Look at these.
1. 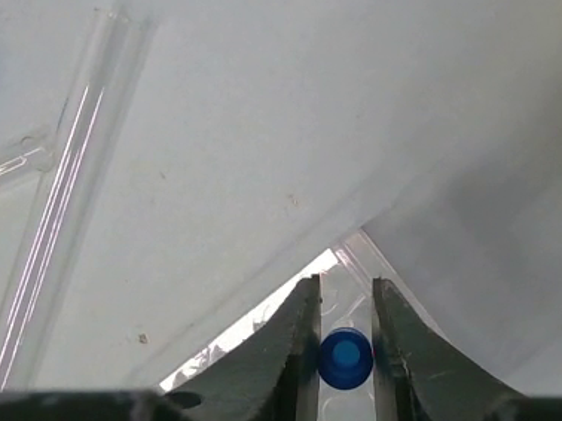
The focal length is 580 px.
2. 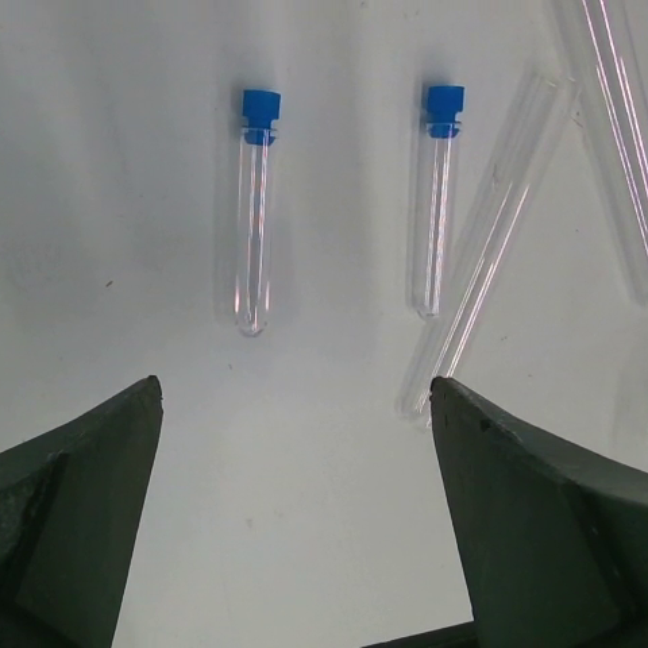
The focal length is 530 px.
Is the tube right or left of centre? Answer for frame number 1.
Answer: Left
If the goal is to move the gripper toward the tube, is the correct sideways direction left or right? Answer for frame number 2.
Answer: Right
